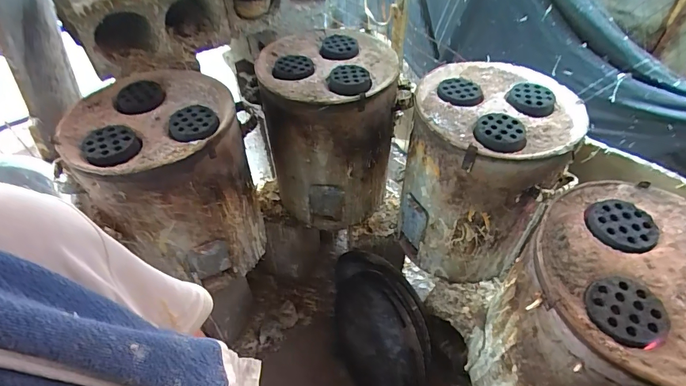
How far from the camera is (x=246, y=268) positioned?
111.1 centimetres

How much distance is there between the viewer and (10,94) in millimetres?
1614

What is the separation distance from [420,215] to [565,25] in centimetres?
98.1

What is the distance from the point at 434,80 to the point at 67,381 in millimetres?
919

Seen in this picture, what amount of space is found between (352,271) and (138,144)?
70.2 cm

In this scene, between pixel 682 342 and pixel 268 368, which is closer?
pixel 682 342

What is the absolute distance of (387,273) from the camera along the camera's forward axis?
1107 millimetres

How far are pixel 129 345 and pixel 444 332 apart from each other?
1.166 m

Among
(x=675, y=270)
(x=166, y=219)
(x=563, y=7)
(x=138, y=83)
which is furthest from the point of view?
(x=563, y=7)

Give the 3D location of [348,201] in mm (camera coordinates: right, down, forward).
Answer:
(16, 25, 1181)

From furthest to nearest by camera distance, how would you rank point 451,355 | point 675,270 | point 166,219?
point 451,355 → point 166,219 → point 675,270

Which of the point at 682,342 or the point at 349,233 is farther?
the point at 349,233

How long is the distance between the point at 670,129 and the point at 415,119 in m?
0.897

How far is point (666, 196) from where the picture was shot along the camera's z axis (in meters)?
0.691

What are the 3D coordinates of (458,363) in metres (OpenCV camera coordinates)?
(0.365, 0.535, 1.235)

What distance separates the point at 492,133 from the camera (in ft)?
2.674

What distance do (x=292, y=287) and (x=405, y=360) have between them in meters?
0.554

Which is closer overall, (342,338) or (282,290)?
(342,338)

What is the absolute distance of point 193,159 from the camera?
77.8cm

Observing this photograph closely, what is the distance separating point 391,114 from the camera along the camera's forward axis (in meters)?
1.001

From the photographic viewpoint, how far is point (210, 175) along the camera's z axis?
82.9 cm

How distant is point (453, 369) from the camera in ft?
4.084

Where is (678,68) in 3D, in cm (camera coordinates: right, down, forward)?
(109.2, -40.6, 127.8)
